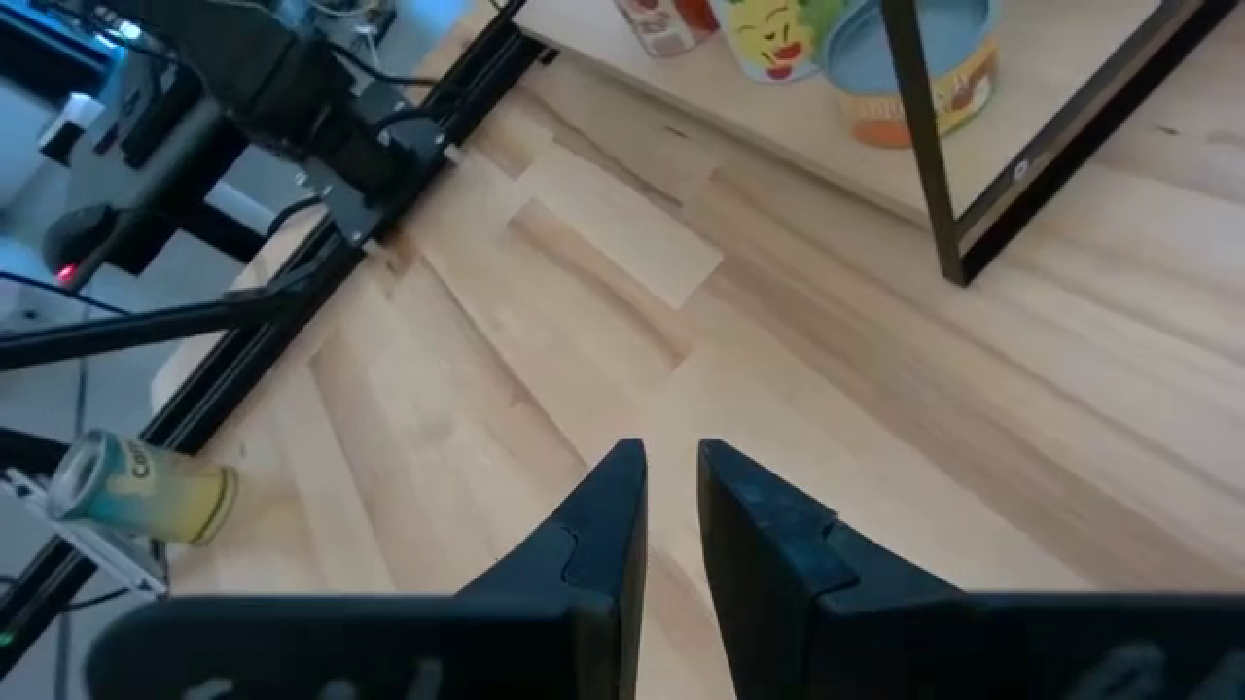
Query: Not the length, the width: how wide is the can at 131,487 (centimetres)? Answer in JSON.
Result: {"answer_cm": 6.5}
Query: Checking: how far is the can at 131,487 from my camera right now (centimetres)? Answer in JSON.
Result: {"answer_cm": 45.0}
